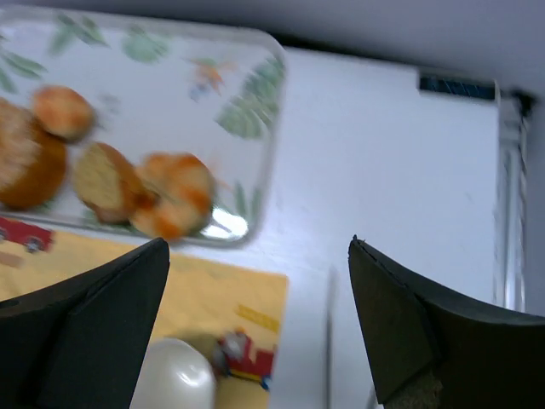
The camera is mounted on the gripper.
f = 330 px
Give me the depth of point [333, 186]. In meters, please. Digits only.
0.43
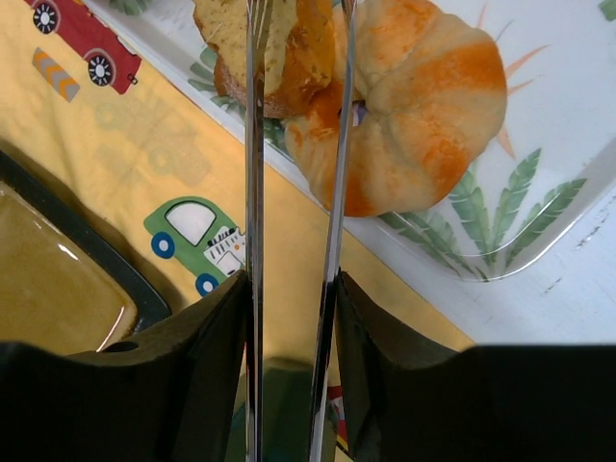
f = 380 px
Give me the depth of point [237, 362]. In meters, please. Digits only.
0.12
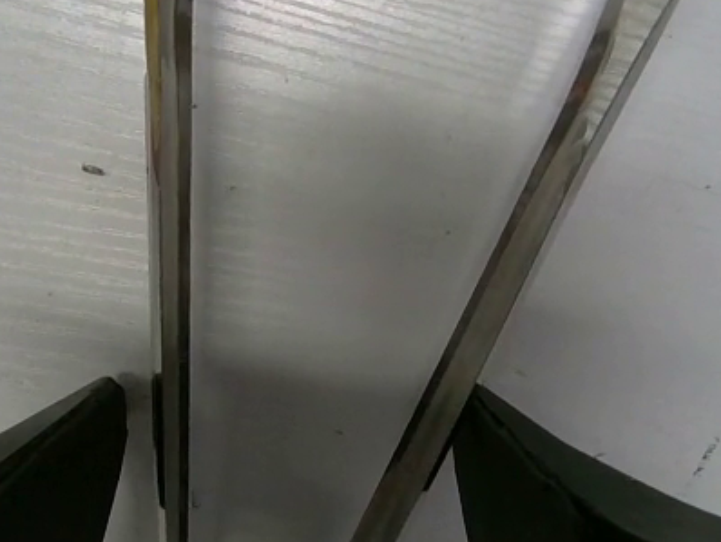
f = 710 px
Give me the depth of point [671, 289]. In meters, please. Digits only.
0.15
